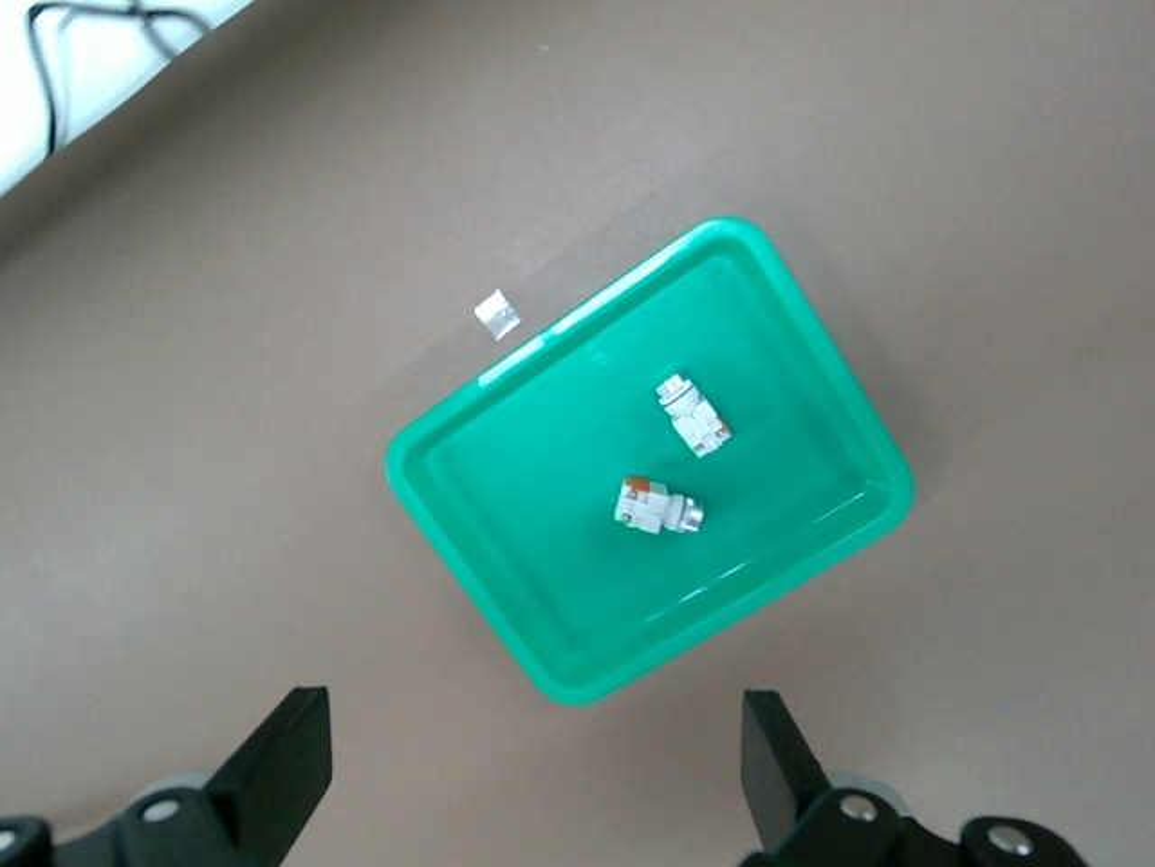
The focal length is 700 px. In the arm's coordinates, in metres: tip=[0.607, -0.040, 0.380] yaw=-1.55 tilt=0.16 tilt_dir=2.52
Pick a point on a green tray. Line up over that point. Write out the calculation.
Green tray: at (508, 474)
Where the gripper would land: (617, 414)
Error right in the image: about -0.087 m
Error up in the image: about -0.047 m
Image right, in the arm's axes = (cos(yaw), sin(yaw)) = (cos(-1.55), sin(-1.55)) = (0.021, -1.000)
Image up, in the arm's axes = (-sin(yaw), cos(yaw)) = (1.000, 0.021)
Move = error right * image right + error up * image up = -0.087 * (0.021, -1.000) + (-0.047) * (1.000, 0.021) = (-0.049, 0.086) m
New position = tip + move = (0.607, -0.040) + (-0.049, 0.086) = (0.558, 0.046) m
Length of the move = sqrt((-0.049)^2 + 0.086^2) = 0.099 m
Lined up before moving (within 0.02 m)? 0.099 >= 0.02, so no
